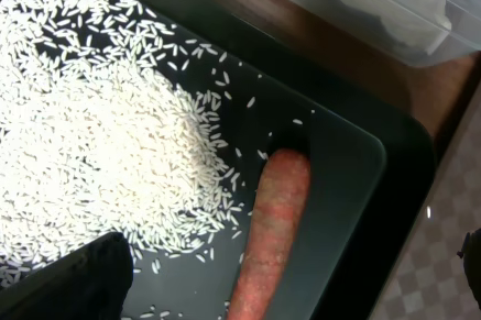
The black tray at (360, 138) lies at roughly 22.3 centimetres from the camera.
For the fingers to line up with the black tray at (360, 138), the hand should shift 4.1 centimetres right.
